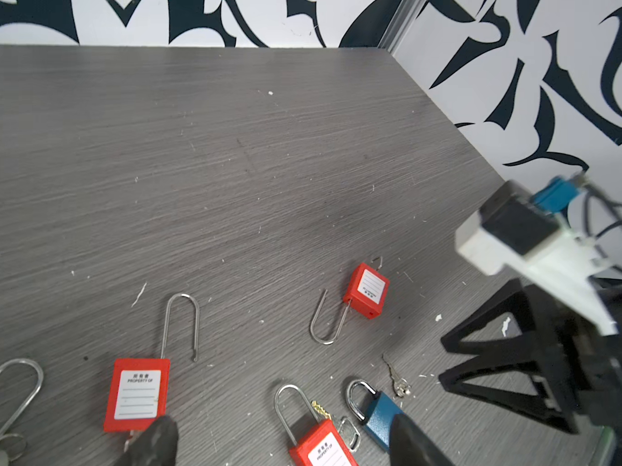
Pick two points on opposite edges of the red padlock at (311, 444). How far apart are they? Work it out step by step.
Real size ≈ 4.3 cm
Opposite edges: (290, 456), (337, 430)
Size in the image = √((337 - 290)² + (456 - 430)²) = 54 px
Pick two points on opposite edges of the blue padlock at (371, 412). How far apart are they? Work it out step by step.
Real size ≈ 3.5 cm
Opposite edges: (361, 424), (388, 396)
Size in the image = √((388 - 361)² + (424 - 396)²) = 39 px
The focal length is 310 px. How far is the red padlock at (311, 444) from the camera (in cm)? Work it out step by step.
Depth = focal length × real size / size in the image = 310 × 4.3 / 54 = 24.7 cm
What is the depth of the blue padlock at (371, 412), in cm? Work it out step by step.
Depth = focal length × real size / size in the image = 310 × 3.5 / 39 = 27.8 cm
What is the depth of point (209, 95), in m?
0.436
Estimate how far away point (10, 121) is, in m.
0.314
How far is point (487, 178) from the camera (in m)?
0.588
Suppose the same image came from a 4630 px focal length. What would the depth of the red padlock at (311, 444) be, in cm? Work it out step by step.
Depth = focal length × real size / size in the image = 4630 × 4.3 / 54 = 368.7 cm
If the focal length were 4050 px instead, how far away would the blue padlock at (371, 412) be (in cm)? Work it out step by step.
Depth = focal length × real size / size in the image = 4050 × 3.5 / 39 = 363.5 cm
